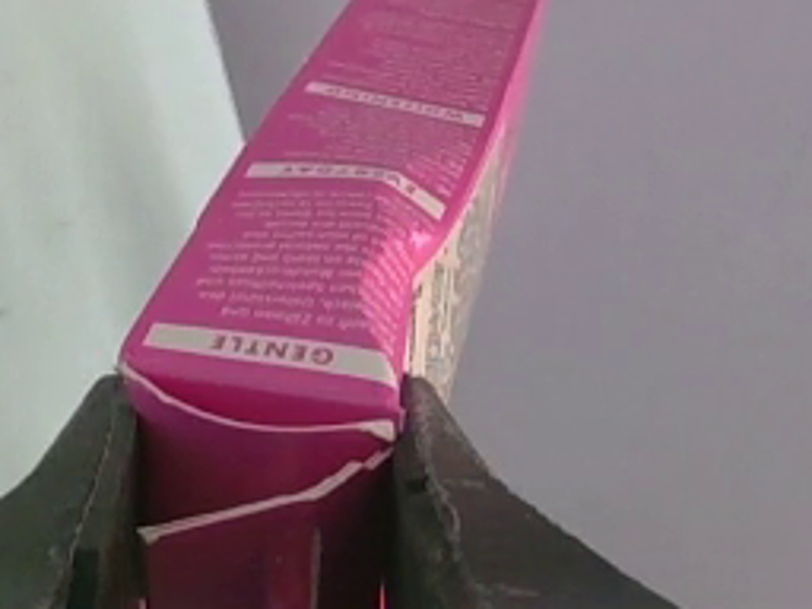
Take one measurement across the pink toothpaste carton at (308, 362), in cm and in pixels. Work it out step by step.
Actual span ≈ 2.9 cm
Opposite edges: (136, 319), (404, 386)
Span in pixels = √((404 - 136)² + (386 - 319)²) = 276 px
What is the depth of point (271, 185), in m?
0.155
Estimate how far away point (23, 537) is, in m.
0.096
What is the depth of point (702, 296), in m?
0.695
